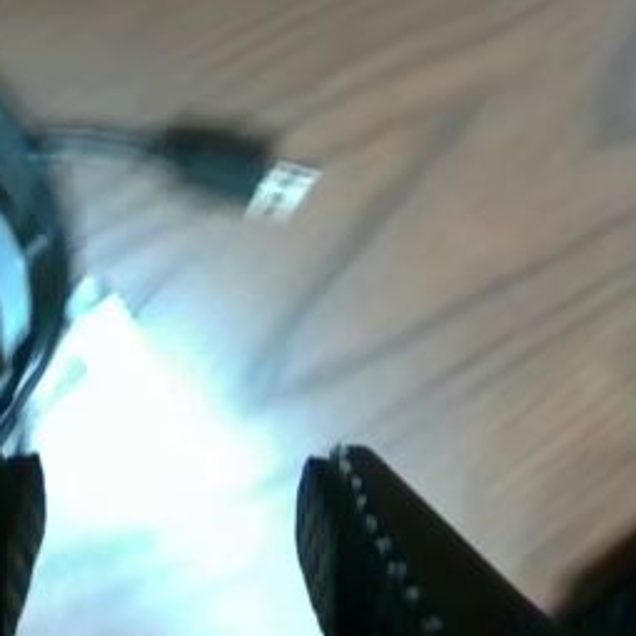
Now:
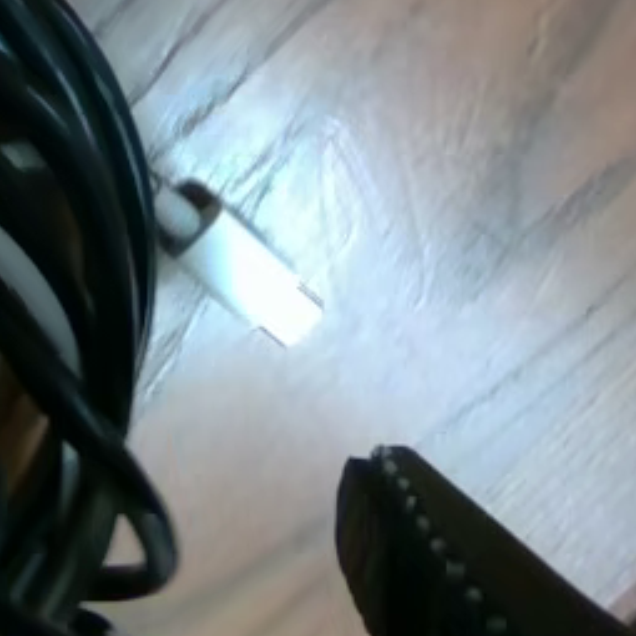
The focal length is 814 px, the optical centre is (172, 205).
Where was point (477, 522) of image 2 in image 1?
on the gripper
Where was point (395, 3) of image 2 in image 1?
[229, 230]
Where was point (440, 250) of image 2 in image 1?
[234, 374]
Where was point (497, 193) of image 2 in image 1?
[271, 351]
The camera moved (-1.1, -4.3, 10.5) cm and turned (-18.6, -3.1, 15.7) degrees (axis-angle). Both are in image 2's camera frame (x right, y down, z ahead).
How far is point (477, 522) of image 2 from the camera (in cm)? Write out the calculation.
Match in image 1: it moves with the camera, so can't triangulate
Estimated depth ~ 7.4 cm
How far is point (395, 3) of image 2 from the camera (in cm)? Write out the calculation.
Match in image 1: (229, 230)
Lens distortion: small
Without the rotation = (229, 230) rotated by (18.6, 3.1, -15.7) degrees = (244, -63)
Shift in x = 244 - 395 = -151 px
Pixels from centre = 244 - 172 = 72 px
Depth = (focal length * move right - pixels from centre * move ahead) / shift = (814 * (-1.1) - 72 * 10.5) / (-151) = (-895.4 - 756) / (-151) = -1651.4 / (-151) = 10.9 cm
